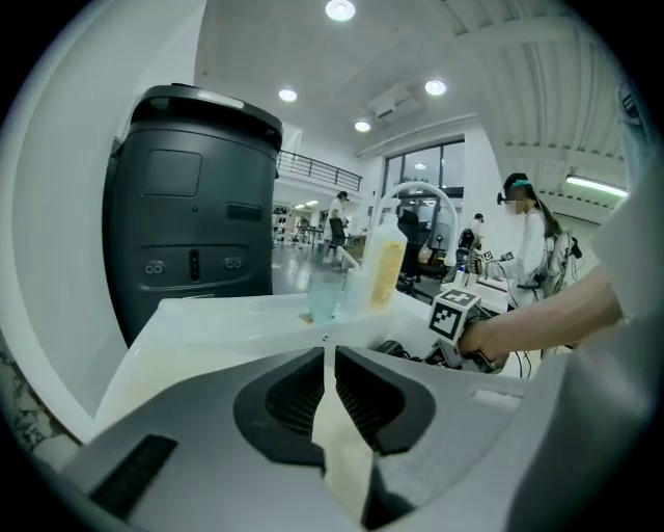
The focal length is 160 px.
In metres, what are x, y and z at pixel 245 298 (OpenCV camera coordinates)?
(-0.200, 0.072, 0.335)

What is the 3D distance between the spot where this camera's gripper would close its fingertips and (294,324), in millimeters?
236

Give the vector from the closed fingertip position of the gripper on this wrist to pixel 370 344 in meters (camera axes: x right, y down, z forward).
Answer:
(0.106, 0.166, 0.305)

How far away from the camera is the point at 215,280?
0.413m

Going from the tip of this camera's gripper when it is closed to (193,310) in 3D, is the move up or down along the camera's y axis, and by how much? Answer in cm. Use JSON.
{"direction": "down", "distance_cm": 3.3}

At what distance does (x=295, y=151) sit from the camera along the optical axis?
15.609 feet

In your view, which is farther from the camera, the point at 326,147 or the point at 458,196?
the point at 326,147

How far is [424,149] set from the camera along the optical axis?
4197 millimetres

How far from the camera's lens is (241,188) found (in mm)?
409

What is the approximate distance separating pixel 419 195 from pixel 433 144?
1.847m

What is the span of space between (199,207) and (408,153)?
22.588 feet

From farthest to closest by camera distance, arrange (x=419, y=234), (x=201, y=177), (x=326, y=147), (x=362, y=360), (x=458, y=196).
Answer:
(x=326, y=147) > (x=458, y=196) > (x=419, y=234) > (x=201, y=177) > (x=362, y=360)

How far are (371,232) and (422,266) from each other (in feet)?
5.675

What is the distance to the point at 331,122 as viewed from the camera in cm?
419.8

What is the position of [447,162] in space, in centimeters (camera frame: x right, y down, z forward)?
(363.3, -327.9, 367.5)

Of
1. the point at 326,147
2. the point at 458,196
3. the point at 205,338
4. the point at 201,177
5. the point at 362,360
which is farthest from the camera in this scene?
the point at 326,147

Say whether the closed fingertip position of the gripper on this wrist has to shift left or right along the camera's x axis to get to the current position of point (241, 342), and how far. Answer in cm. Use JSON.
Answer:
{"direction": "left", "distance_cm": 16.9}

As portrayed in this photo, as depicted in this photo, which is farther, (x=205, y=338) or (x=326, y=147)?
(x=326, y=147)

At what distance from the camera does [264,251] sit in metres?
0.538

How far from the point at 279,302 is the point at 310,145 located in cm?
651.2

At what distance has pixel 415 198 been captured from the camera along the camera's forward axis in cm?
481.0

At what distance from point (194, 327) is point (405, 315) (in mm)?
536

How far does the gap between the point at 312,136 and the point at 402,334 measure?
6782 millimetres

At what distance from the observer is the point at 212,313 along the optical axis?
26.6 cm

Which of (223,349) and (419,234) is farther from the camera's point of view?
(419,234)

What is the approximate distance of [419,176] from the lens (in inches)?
179.83

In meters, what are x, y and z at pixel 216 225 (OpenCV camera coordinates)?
(-0.329, -0.120, 0.384)
